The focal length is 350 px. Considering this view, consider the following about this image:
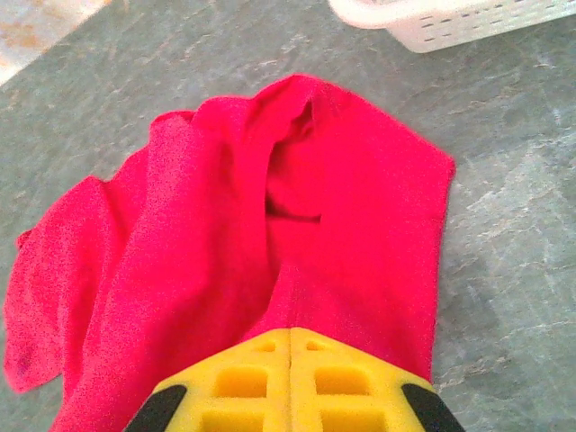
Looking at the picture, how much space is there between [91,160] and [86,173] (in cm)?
1.8

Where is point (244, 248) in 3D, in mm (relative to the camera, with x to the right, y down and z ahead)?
(-39, 29, 291)

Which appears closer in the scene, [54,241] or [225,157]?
[225,157]

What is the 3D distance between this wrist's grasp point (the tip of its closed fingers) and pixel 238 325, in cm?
19.9

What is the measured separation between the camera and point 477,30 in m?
0.245

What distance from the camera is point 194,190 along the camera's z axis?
284 millimetres

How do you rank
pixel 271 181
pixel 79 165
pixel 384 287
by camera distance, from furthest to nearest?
pixel 79 165
pixel 271 181
pixel 384 287

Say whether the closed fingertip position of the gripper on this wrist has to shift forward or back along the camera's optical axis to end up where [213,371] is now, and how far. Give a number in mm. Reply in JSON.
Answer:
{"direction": "back", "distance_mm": 24}

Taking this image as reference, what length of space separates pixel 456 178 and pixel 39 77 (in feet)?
2.023

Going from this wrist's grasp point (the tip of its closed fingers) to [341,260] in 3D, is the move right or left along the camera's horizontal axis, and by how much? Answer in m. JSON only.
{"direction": "right", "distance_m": 0.038}

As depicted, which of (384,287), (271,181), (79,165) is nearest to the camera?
(384,287)

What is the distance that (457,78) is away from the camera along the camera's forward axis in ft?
0.896

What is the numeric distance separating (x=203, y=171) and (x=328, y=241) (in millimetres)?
117

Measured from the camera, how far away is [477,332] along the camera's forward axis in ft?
0.801

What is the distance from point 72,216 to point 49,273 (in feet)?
0.248

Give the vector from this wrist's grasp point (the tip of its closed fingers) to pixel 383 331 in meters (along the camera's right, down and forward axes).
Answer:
(0.066, 0.050, 0.159)

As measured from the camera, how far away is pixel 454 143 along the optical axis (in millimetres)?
268

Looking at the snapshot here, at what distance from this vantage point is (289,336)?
0.276 feet

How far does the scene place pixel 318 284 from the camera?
0.267 meters

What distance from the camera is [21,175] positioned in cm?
52.7

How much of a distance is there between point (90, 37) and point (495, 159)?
0.543 m

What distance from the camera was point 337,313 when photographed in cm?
25.4

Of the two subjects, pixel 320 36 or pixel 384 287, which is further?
pixel 320 36

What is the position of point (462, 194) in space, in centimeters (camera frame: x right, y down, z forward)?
(12.7, -1.4, 26.0)

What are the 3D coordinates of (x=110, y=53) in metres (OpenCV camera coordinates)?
(-0.246, -0.216, 0.473)

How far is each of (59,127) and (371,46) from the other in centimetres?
44.6

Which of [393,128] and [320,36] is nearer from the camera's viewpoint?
[393,128]
